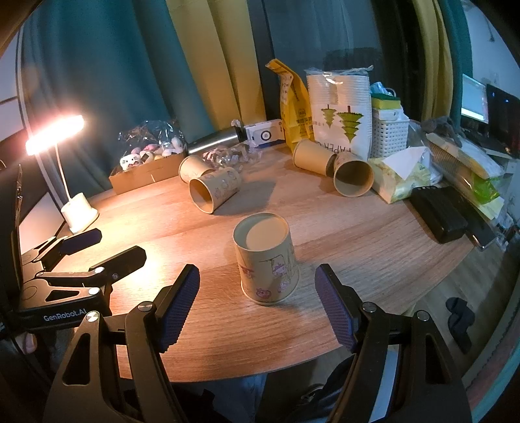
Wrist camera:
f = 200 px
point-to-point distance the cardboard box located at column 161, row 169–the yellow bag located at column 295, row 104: 406 millimetres
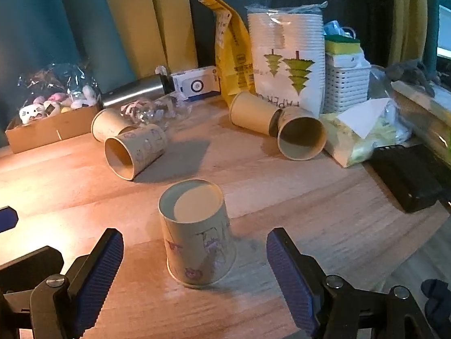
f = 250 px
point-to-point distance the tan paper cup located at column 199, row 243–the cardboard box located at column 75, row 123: 473 millimetres
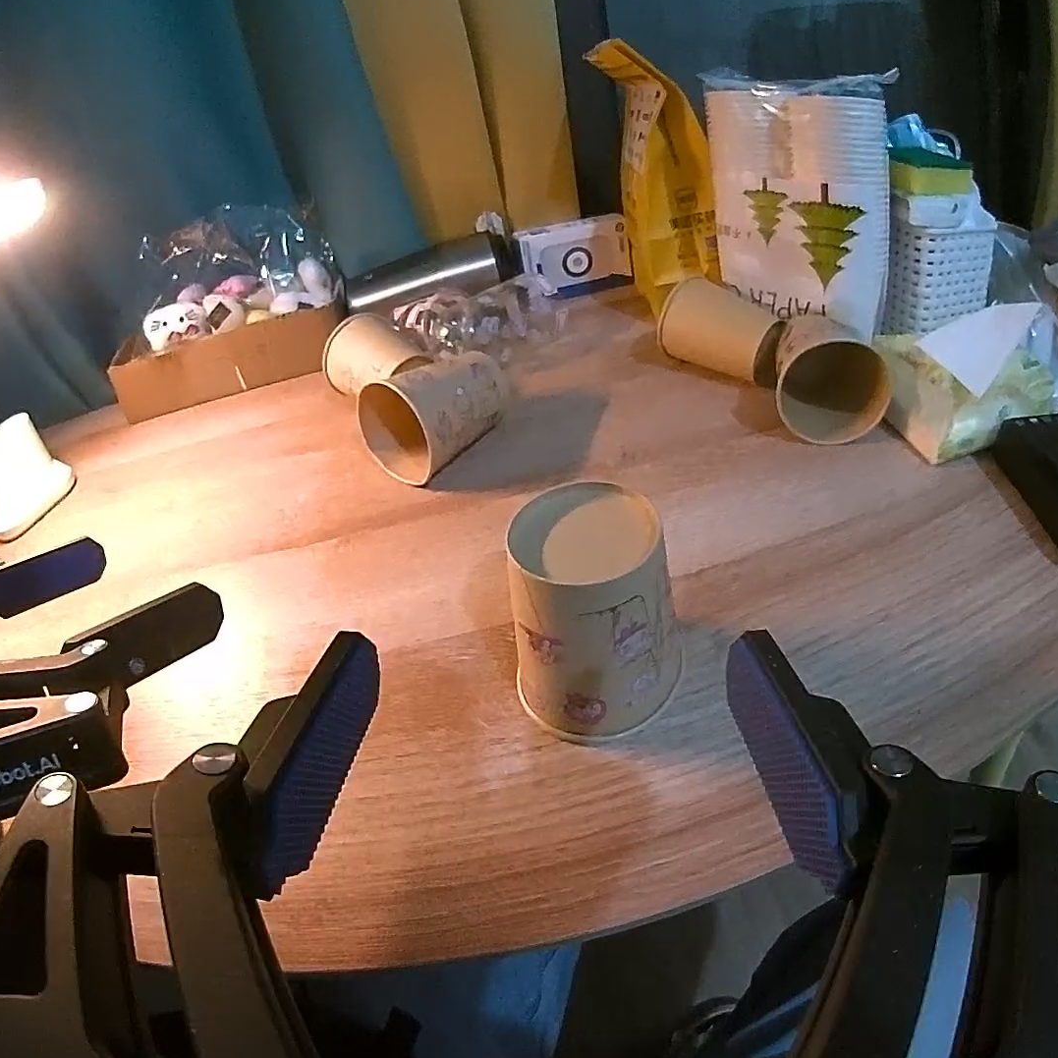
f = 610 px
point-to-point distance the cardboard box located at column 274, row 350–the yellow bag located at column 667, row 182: 396 millimetres
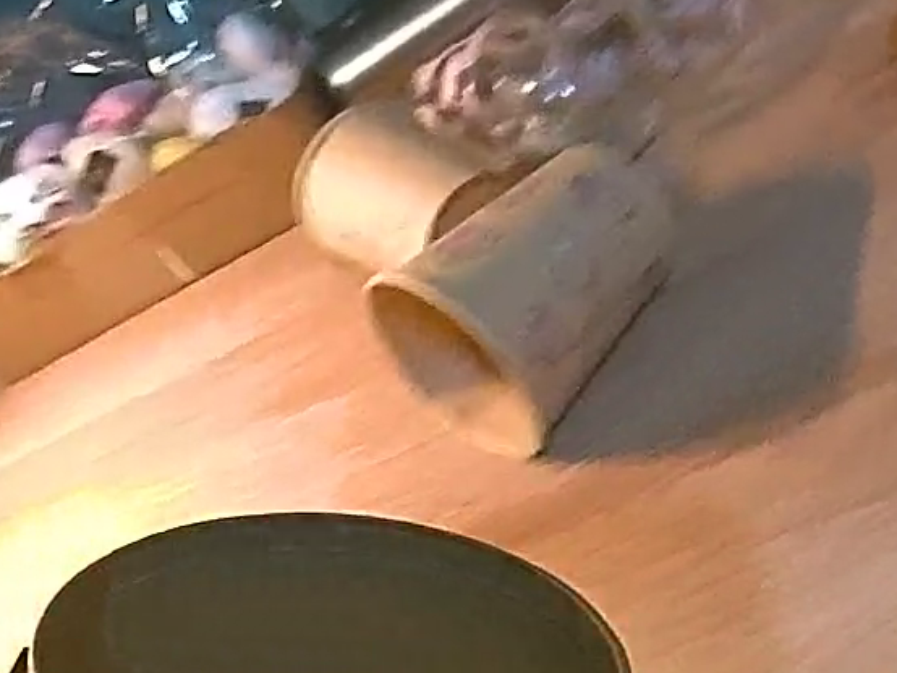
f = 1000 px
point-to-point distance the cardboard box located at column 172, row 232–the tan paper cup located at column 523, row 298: 294 millimetres
